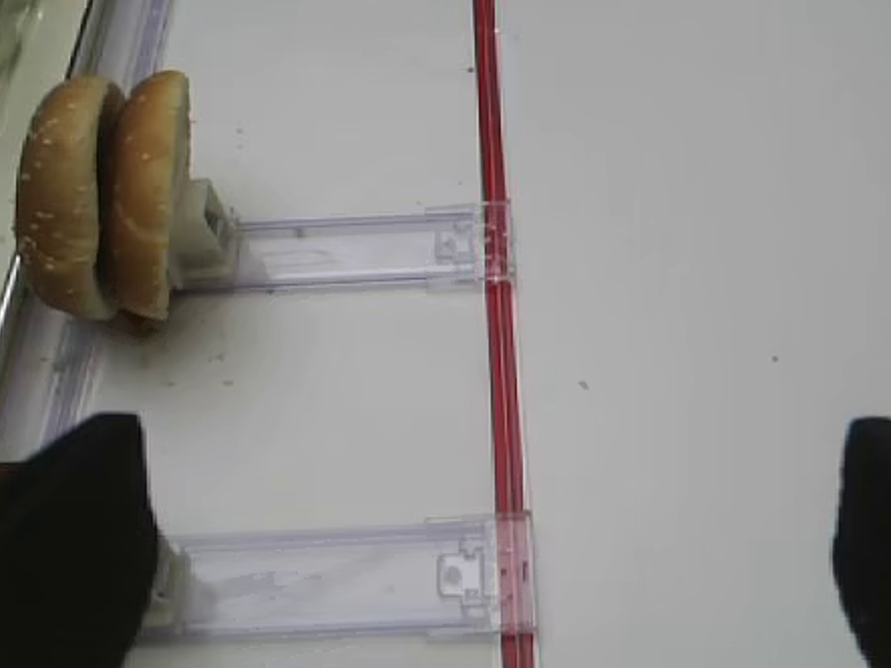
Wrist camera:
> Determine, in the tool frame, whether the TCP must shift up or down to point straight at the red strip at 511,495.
down
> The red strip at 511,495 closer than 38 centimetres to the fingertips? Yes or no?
yes
